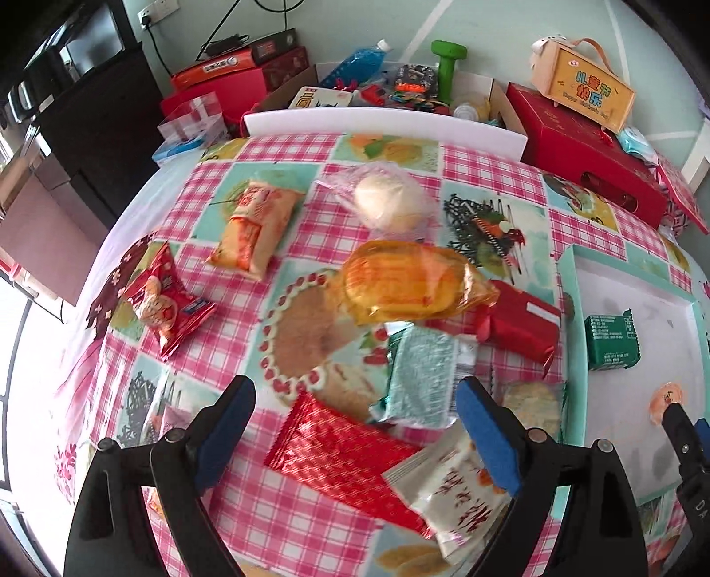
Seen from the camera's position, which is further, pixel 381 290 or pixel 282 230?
pixel 282 230

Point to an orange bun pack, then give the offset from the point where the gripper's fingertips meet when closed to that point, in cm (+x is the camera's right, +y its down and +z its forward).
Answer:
(413, 284), offset (3.6, -4.7, 3.2)

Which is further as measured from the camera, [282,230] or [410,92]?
[410,92]

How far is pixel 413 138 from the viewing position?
27.9cm

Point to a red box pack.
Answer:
(519, 323)

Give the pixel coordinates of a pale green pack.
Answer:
(422,382)

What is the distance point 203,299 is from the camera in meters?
0.192

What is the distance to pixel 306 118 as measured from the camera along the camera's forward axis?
30.8cm

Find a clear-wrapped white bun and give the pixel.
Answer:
(385, 199)

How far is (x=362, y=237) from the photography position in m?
0.231

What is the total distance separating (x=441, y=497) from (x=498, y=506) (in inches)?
1.62

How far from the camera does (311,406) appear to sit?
0.168 metres

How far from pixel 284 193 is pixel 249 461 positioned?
21.5cm

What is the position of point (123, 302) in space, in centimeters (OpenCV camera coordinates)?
(-26.2, -0.4, 22.8)

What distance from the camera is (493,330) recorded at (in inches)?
6.50

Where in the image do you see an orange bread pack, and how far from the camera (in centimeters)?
[253, 226], 20.4 centimeters

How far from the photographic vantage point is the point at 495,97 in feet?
1.245

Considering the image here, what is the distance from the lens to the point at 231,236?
200mm

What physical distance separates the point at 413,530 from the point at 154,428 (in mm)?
216

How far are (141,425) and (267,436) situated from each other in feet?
0.431

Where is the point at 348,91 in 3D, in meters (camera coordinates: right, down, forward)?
(-0.012, -0.419, 0.413)

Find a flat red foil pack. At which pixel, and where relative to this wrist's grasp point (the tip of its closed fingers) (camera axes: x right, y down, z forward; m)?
(341, 456), offset (-0.007, 0.059, 0.020)

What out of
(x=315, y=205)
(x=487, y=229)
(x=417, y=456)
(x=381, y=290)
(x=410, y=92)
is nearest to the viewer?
(x=417, y=456)
